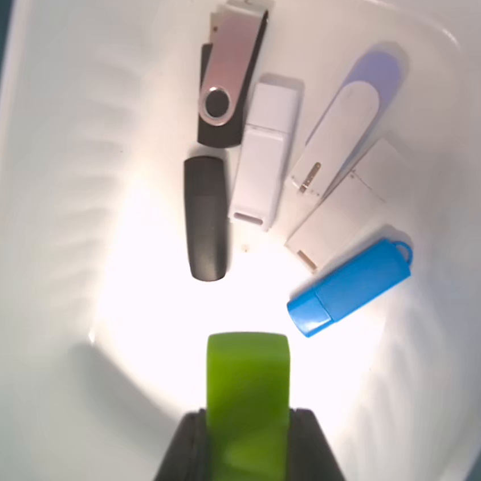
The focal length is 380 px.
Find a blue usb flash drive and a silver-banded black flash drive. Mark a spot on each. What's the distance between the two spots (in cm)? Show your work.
Blue usb flash drive: at (378, 269), depth ≈ 15.4 cm
Silver-banded black flash drive: at (237, 29), depth ≈ 15.4 cm
Difference in the image plane ≈ 10.6 cm
Depth difference = 15.4 - 15.4 = 0.0 cm
Straight-line distance = √(difference in the image plane² + depth difference²) = √(10.6² + 0.0²) = 10.6 cm
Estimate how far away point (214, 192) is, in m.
0.167
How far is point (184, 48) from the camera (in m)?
0.166
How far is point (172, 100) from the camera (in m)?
0.171
